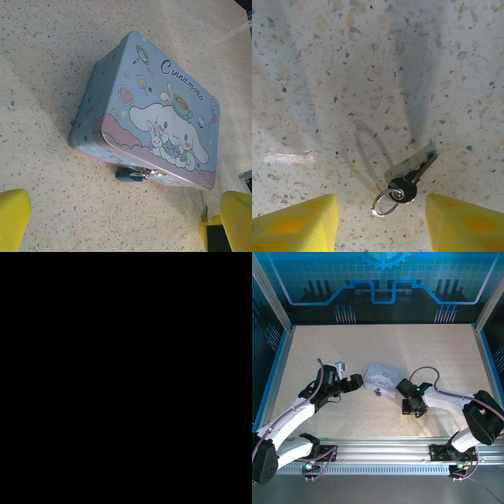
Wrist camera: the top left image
<question>sideways offset the tin at pixel (x=163, y=121) vs gripper
Report lengths in m.</question>
<answer>0.041 to the right</answer>
<question>What's the remaining forward stroke to the tin at pixel (x=163, y=121)? Report lengths in m.</question>
<answer>0.127</answer>
